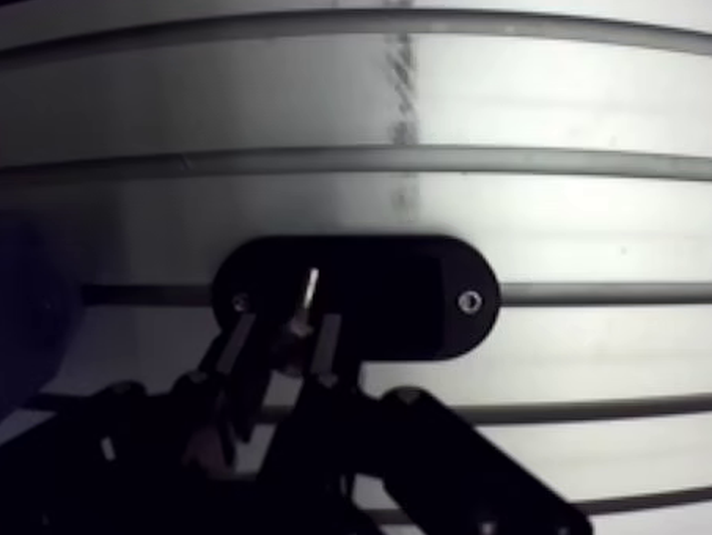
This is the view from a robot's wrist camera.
The distance between the lens and the surface at (462, 276) is twenty-one centimetres.
The z-distance from the camera to the surface at (318, 375) is fourteen centimetres.
The actual distance between the surface at (598, 211) and the surface at (462, 276) is close to six centimetres.
The camera is separated from the surface at (587, 241) by twenty-one centimetres.
The surface at (274, 123) is at a depth of twenty-one centimetres.
In camera coordinates, the surface at (598, 211) has a depth of twenty-one centimetres.
The surface at (635, 397) lies at a distance from the surface at (274, 123) of about eighteen centimetres.
